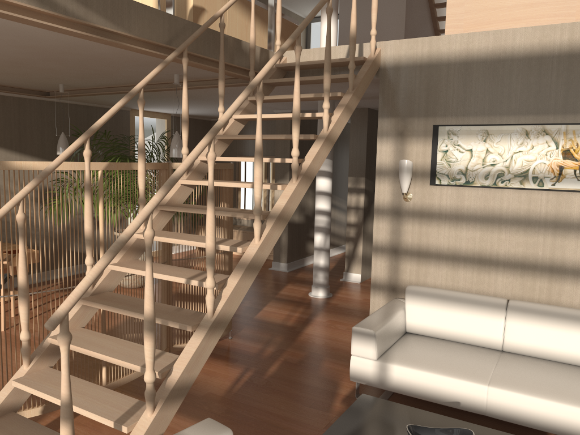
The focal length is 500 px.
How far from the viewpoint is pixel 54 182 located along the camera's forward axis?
6.73 meters

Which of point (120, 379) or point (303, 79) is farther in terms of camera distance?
point (303, 79)

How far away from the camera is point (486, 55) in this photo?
3.85 m

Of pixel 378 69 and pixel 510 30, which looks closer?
pixel 510 30

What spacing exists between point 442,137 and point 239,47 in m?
1.87

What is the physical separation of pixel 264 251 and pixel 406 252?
1803 millimetres

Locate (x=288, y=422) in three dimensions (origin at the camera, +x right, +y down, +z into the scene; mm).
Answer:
(-9, 1325, 3242)

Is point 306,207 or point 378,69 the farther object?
point 306,207

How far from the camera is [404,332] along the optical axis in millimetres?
3818

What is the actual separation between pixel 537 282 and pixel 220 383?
252 centimetres

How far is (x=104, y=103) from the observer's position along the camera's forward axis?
7.00m

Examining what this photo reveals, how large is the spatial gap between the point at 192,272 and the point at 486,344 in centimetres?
213

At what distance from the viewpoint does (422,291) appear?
3.83 m

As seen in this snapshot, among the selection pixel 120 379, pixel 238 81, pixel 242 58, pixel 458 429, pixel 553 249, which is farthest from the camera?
pixel 238 81

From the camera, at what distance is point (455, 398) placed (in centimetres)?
308

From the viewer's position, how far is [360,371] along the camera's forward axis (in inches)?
134

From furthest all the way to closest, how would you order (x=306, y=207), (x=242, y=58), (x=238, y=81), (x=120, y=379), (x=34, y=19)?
(x=306, y=207), (x=238, y=81), (x=242, y=58), (x=120, y=379), (x=34, y=19)

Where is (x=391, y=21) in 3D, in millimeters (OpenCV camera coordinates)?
(1582, -3071, 7860)

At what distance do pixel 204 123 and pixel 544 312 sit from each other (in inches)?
281

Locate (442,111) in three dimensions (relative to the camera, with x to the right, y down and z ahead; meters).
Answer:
(1.23, -0.86, 4.06)

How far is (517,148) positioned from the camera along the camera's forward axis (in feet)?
12.4

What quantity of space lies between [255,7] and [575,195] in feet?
14.2

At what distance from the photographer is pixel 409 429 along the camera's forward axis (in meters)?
2.44
